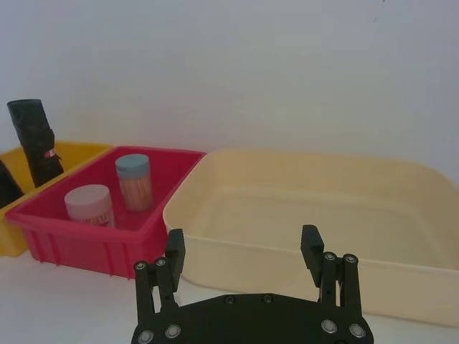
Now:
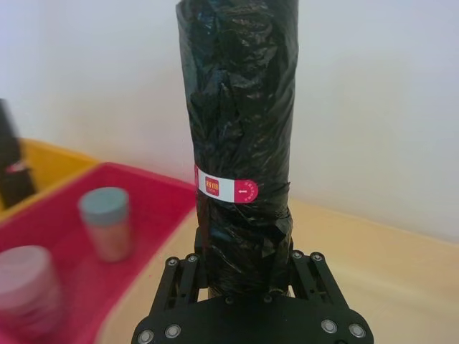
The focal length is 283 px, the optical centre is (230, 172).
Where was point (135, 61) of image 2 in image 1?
[103, 64]
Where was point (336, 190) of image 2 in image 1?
[275, 141]
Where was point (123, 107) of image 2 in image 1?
[95, 105]
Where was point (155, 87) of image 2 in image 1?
[123, 83]
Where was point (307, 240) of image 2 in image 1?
[260, 178]
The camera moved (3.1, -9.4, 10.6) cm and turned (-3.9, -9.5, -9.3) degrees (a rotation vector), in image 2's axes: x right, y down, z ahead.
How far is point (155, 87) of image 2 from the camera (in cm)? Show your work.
In image 1: (123, 83)
Lens distortion: small
With the camera's turn undone = (123, 83) rotated by (3.9, 9.5, 9.3) degrees = (188, 53)
Disparity in y = 53 - 87 = -34 px
Pixels from centre = 53 - 172 = -119 px
Depth = (focal length × move down - pixels from centre × move ahead) / disparity = (283 × (-9.4) - (-119) × 10.6) / (-34) = (-2660.2 - (-1261.4)) / (-34) = -1398.8 / (-34) = 41.1 cm
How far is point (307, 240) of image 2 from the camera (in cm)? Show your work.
In image 1: (260, 178)
Lens distortion: small
With the camera's turn undone = (260, 178) rotated by (3.9, 9.5, 9.3) degrees = (309, 167)
Disparity in y = 167 - 240 = -73 px
Pixels from centre = 167 - 172 = -5 px
Depth = (focal length × move down - pixels from centre × move ahead) / disparity = (283 × (-9.4) - (-5) × 10.6) / (-73) = (-2660.2 - (-53)) / (-73) = -2607.2 / (-73) = 35.7 cm
